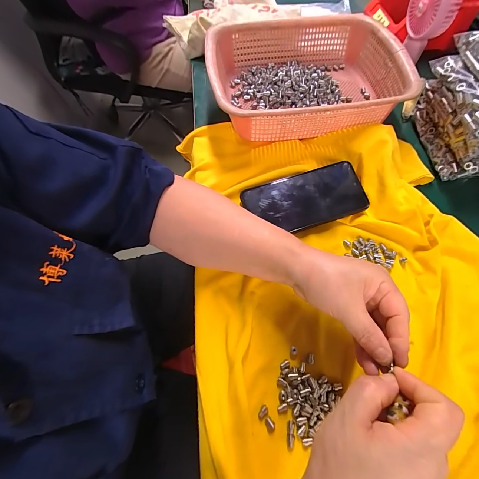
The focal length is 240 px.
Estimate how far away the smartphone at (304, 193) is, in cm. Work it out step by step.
Edges: (246, 209), (357, 176)
True span across the line of sight ≈ 15.5 cm
Apparent span = √((357 − 246)² + (209 − 176)²) = 116 px
Distance = focal length × true span / apparent span = 240 × 15.5 / 116 = 32.1 cm
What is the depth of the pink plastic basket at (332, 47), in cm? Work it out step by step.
Edges: (211, 86), (416, 67)
True span across the line of sight ≈ 32.3 cm
Apparent span = √((416 − 211)² + (86 − 67)²) = 206 px
Distance = focal length × true span / apparent span = 240 × 32.3 / 206 = 37.6 cm
